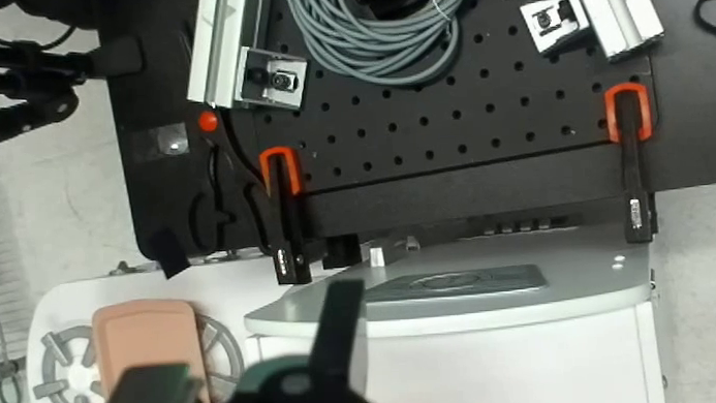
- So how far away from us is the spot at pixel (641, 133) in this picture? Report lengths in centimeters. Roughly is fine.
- 50 centimeters
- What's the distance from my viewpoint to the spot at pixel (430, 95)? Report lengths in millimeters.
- 561 millimeters
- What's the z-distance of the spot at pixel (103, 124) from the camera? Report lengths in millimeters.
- 1573 millimeters
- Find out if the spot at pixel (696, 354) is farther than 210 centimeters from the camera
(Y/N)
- N
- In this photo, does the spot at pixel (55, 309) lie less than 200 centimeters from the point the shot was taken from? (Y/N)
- Y
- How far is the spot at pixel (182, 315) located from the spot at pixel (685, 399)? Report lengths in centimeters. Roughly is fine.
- 84 centimeters
